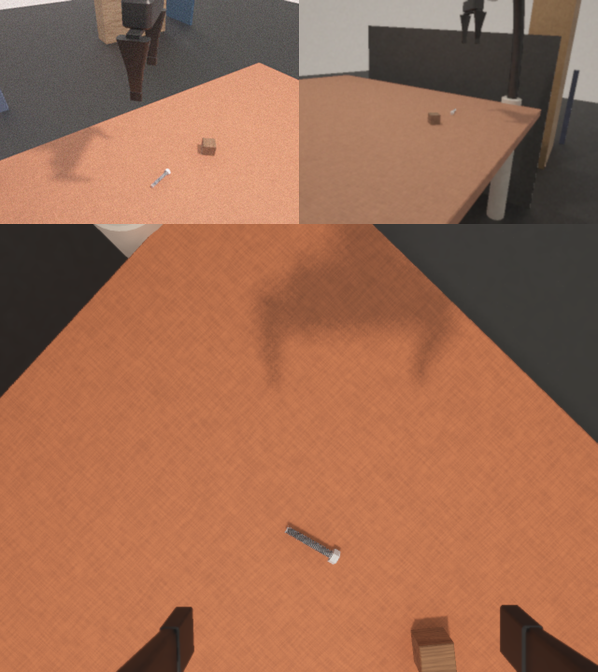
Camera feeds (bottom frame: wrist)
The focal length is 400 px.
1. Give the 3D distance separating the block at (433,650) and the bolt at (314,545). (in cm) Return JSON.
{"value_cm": 14.1}
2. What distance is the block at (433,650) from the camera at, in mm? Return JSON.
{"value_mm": 364}
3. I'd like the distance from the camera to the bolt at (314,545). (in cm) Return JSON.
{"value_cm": 38.6}
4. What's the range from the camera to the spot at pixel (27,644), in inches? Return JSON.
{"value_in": 15.9}
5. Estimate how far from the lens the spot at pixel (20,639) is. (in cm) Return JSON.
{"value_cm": 40.4}
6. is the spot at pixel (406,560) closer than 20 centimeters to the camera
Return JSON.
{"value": false}
